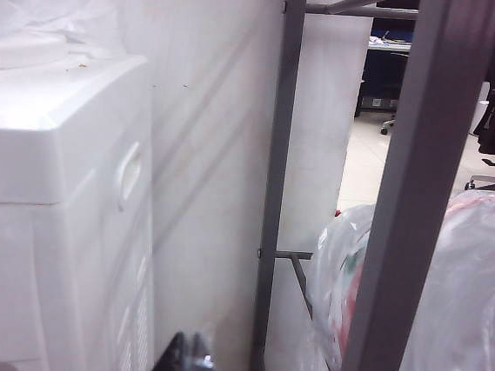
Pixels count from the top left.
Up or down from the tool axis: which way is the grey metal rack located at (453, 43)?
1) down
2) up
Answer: 2) up
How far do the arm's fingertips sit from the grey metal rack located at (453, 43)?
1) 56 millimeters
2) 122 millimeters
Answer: 2) 122 millimeters
